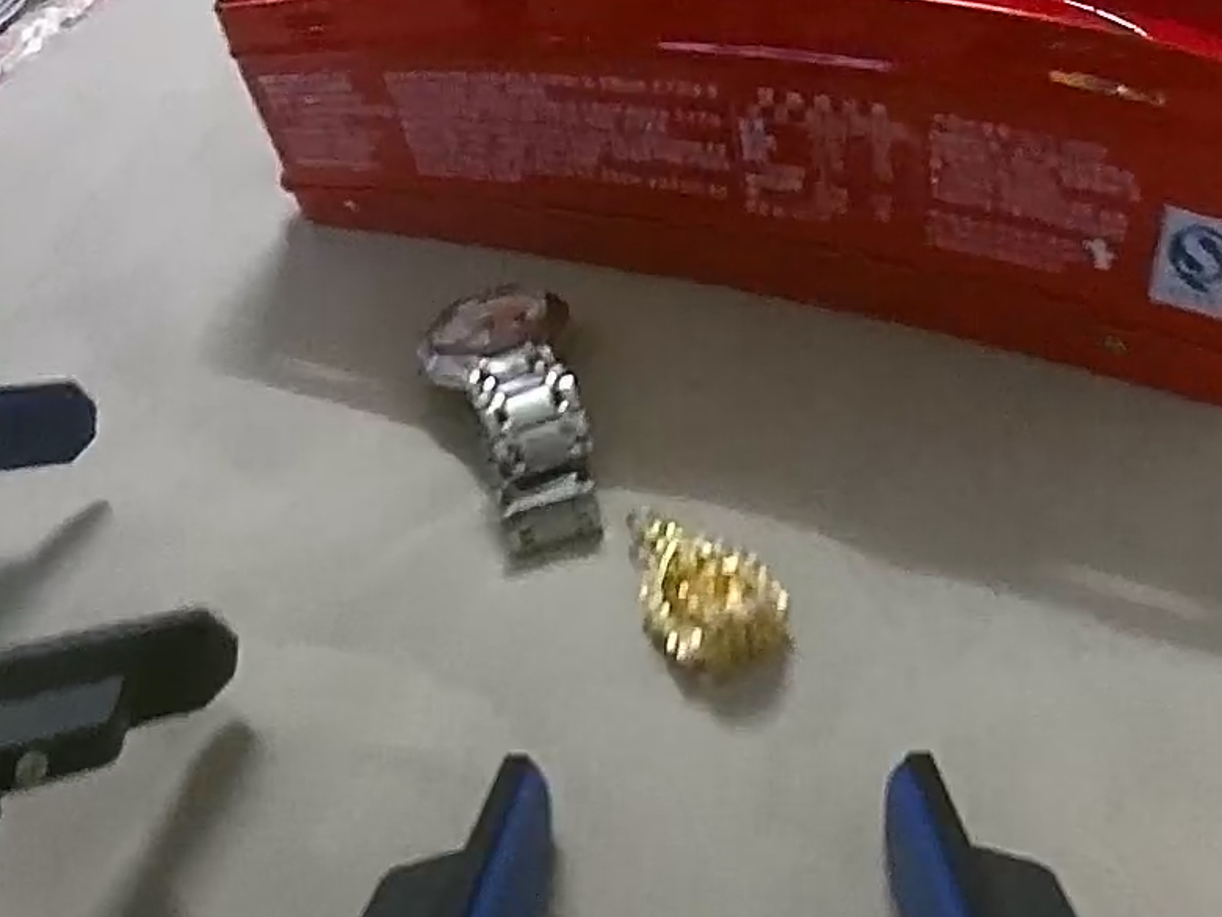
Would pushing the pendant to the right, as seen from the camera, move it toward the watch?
No.
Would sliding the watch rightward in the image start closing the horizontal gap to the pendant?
Yes.
